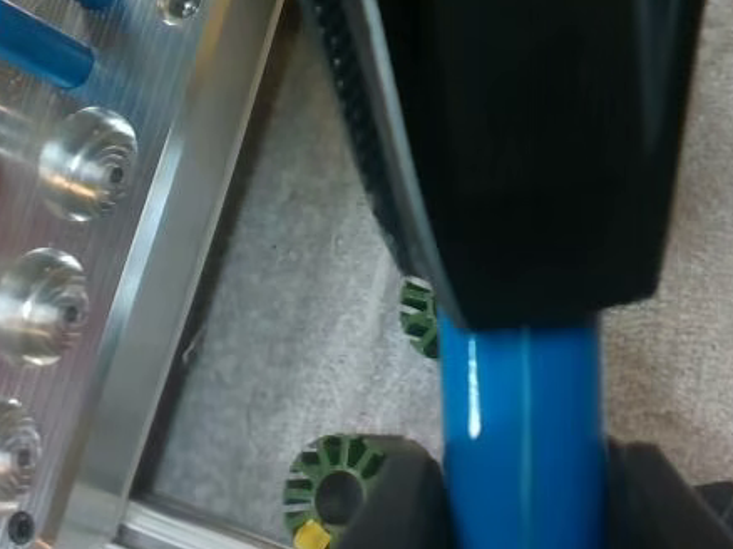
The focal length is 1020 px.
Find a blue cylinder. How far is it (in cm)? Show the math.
Pixel: (522, 437)
Endpoints: (445, 455), (601, 451)
Apparent size = √((601 - 445)² + (455 - 451)²) = 156 px
Physical size ≈ 1.4 cm
Distance = focal length × physical size / apparent size = 1020 × 1.4 / 156 = 9.2 cm
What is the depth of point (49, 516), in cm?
32.7
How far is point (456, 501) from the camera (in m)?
0.089
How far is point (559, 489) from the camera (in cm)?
8.7
